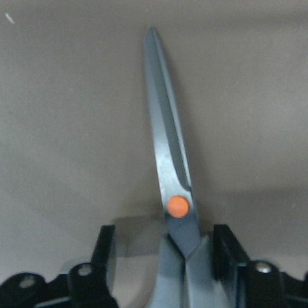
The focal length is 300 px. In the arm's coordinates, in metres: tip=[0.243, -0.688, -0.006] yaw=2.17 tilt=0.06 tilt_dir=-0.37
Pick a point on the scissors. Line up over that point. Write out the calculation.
Scissors: pixel (172, 168)
Spot straight below the gripper: (163, 264)
Offset right in the picture ≈ 0.003 m
Offset up in the picture ≈ 0.055 m
Picture right, in the arm's axes = (cos(yaw), sin(yaw)) = (cos(2.17), sin(2.17)) = (-0.564, 0.826)
Picture up, in the arm's axes = (-sin(yaw), cos(yaw)) = (-0.826, -0.564)
Move = offset right × picture right + offset up × picture up = 0.003 × (-0.564, 0.826) + 0.055 × (-0.826, -0.564) = (-0.047, -0.029) m
New position = tip + move = (0.243, -0.688) + (-0.047, -0.029) = (0.196, -0.717) m
Length of the move = √((-0.047)² + (-0.029)²) = 0.055 m
Lined up before the move (within 0.02 m)? 0.055 ≥ 0.02, so no
